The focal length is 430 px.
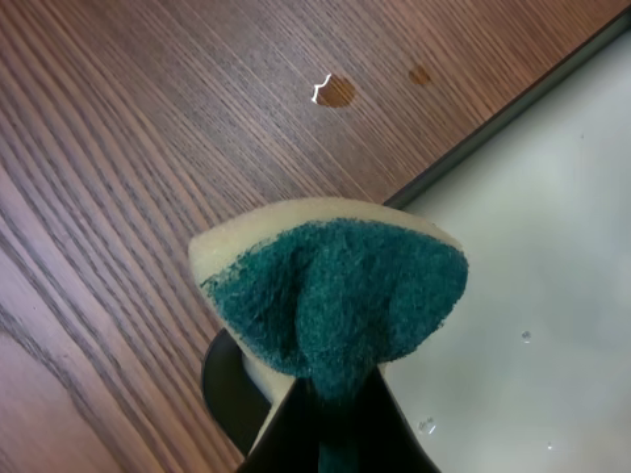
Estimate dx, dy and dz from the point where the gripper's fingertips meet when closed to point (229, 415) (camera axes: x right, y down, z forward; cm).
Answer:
(-3.8, 3.5, 7.0)

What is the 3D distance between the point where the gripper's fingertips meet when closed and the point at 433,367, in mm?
117

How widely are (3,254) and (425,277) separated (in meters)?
0.21

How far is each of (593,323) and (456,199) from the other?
0.09 m

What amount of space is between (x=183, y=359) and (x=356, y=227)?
15.4cm

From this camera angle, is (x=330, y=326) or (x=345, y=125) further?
(x=345, y=125)

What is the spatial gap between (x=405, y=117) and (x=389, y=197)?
0.04 metres

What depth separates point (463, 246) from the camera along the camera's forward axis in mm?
197

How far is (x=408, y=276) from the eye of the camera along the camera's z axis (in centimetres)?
8.4

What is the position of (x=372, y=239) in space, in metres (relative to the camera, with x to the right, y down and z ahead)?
(0.011, 0.001, 0.082)

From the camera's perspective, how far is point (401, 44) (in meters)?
0.20

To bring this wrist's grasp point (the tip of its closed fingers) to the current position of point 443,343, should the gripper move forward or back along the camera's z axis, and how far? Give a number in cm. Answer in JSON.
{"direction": "forward", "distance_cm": 10.2}

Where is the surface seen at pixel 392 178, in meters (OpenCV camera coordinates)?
(0.037, -0.028, 0.203)

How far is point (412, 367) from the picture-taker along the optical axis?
0.648ft

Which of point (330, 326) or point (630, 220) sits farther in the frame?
point (630, 220)

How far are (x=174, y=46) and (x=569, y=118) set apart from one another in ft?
0.63

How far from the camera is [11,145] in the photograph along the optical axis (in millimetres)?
212

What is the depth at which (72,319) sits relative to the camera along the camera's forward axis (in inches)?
8.19

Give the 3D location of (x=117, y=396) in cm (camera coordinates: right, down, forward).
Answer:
(-9.3, 7.5, 20.6)

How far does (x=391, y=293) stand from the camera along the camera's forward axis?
0.08 metres

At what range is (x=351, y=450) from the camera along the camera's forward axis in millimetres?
79

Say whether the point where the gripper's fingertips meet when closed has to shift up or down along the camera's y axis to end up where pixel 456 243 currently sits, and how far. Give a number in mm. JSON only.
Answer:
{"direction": "up", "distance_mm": 31}

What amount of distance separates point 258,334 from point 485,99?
0.17 m

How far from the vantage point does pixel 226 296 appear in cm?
7.9

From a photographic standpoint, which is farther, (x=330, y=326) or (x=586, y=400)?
(x=586, y=400)
